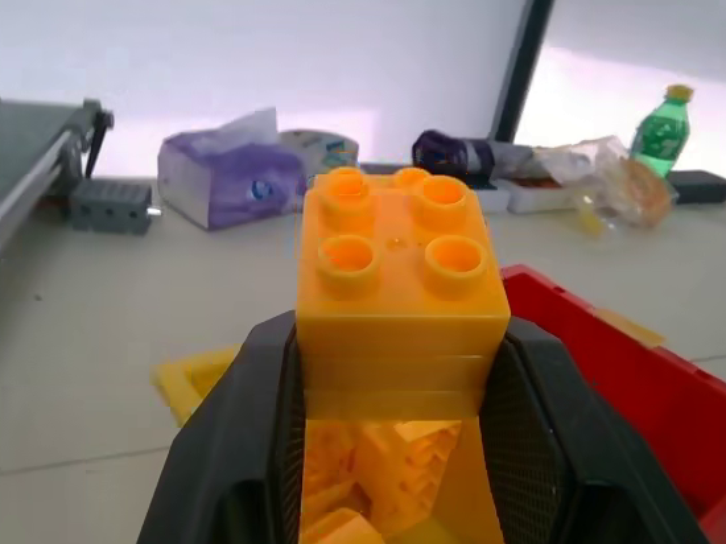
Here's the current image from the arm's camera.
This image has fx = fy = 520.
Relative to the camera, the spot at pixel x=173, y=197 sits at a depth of 512 mm.
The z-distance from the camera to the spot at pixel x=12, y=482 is 230 mm.
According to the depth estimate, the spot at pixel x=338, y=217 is 92 mm from the camera.
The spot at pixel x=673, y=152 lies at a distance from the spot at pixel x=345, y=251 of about 808 mm.
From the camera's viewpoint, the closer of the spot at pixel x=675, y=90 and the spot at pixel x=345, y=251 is the spot at pixel x=345, y=251.
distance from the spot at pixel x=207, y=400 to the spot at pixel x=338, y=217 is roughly 39 mm
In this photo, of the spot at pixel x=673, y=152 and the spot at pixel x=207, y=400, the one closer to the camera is the spot at pixel x=207, y=400.
